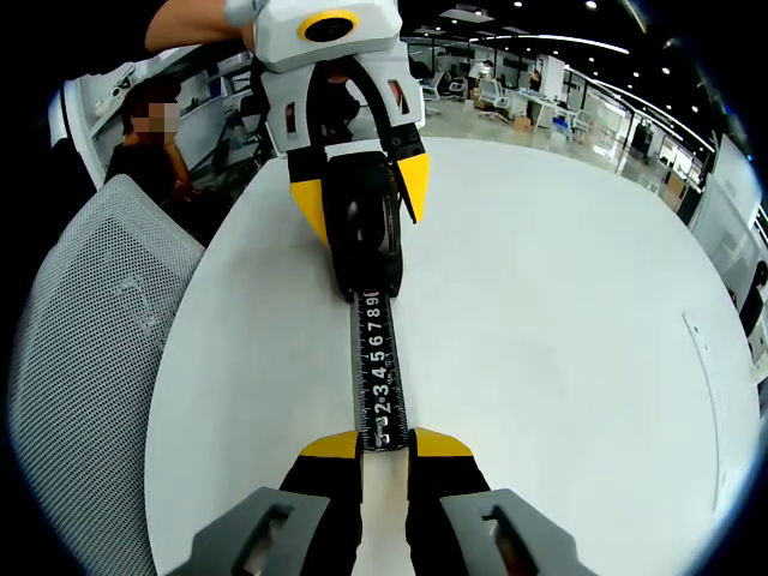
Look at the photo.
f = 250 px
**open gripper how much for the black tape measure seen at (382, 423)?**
I'd put it at 2.4 centimeters.

